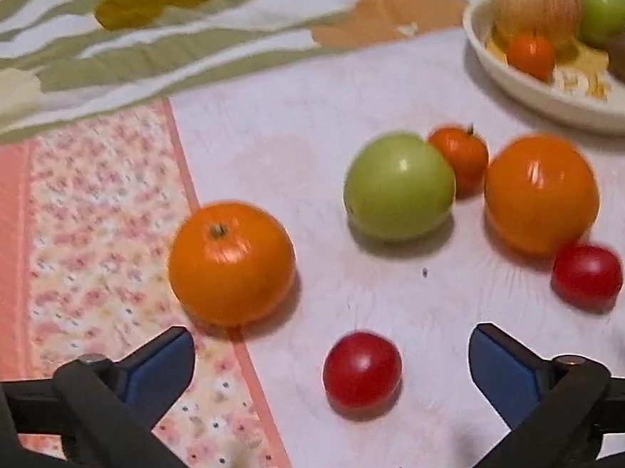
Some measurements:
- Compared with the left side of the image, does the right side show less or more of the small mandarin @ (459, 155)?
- More
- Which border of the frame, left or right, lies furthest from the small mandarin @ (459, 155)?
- Left
